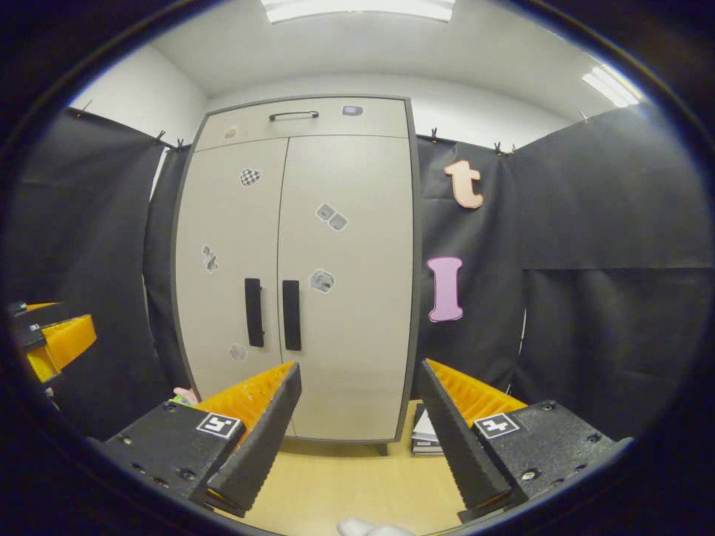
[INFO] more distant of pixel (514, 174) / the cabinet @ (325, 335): pixel (514, 174)
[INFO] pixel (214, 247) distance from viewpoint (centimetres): 41.7
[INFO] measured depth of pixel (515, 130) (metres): 1.001
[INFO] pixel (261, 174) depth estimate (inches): 16.7
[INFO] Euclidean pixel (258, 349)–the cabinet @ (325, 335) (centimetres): 15.0
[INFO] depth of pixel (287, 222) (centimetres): 42.6
